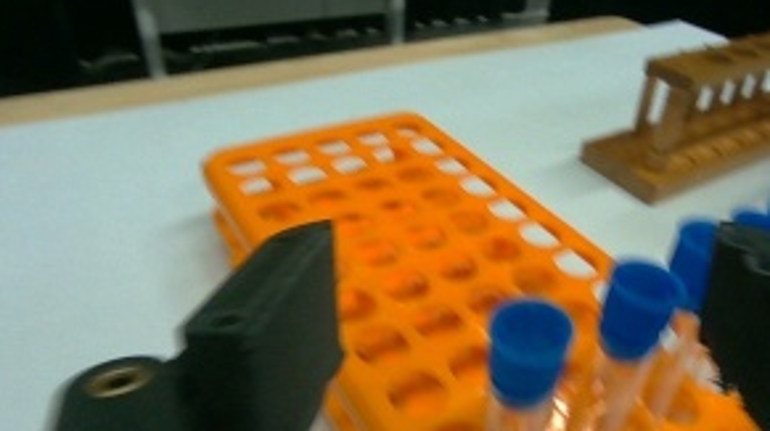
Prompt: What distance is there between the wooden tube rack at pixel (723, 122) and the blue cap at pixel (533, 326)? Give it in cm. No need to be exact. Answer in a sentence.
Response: In the real scene, the wooden tube rack at pixel (723, 122) and the blue cap at pixel (533, 326) are separated by 41 cm, point to point.

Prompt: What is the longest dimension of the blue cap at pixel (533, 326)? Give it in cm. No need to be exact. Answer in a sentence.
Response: The length of the blue cap at pixel (533, 326) is about 2 cm.

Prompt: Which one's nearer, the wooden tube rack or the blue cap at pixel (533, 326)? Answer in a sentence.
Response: In the depth comparison of the wooden tube rack and the blue cap at pixel (533, 326), the closer one is the blue cap.

